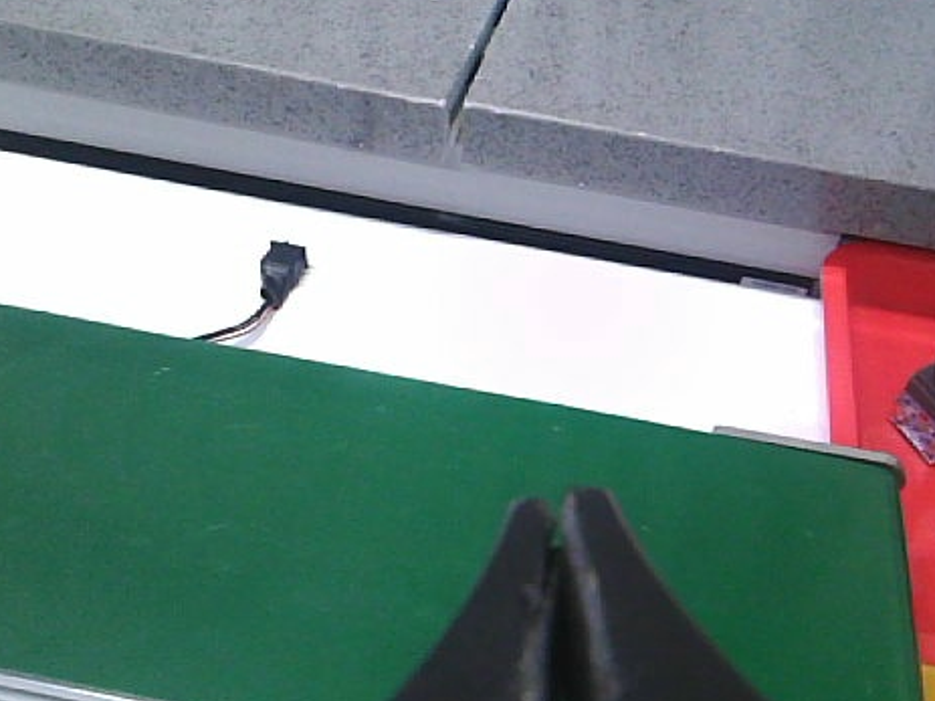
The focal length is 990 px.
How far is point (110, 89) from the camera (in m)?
0.56
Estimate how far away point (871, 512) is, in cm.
38.9
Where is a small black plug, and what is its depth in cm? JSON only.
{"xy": [285, 259], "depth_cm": 54.9}
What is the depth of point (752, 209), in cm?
53.5
